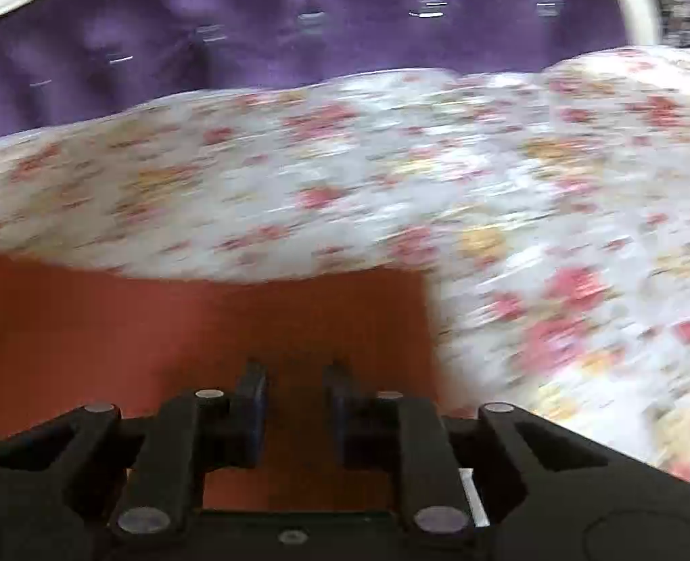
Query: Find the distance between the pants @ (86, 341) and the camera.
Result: 8.1 inches
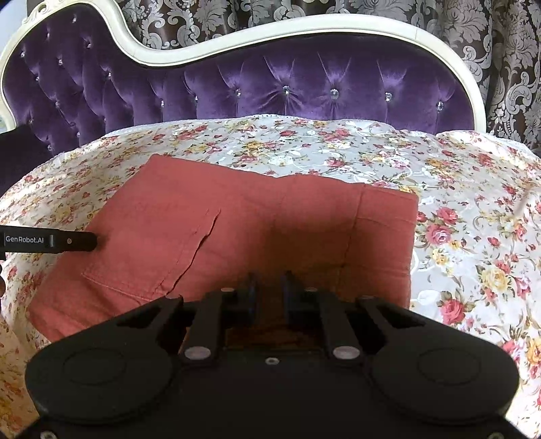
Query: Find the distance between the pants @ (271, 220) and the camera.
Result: 7.2 inches
